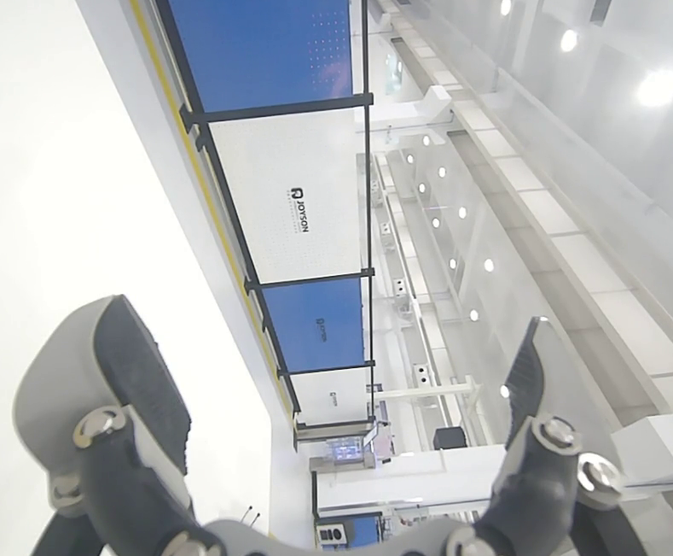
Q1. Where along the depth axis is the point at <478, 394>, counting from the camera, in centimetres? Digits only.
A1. 507

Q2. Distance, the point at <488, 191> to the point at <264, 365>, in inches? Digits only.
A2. 142

